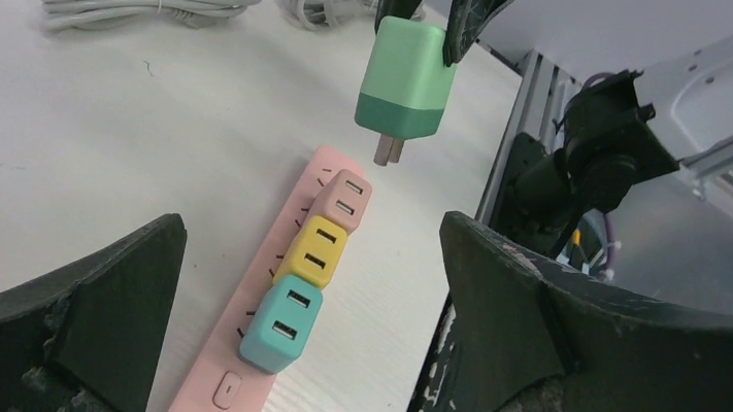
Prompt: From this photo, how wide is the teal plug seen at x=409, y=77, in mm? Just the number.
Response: 36

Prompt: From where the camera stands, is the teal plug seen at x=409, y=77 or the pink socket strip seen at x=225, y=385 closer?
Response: teal plug

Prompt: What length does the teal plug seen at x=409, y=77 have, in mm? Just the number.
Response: 61

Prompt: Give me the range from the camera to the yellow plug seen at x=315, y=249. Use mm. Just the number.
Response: 250

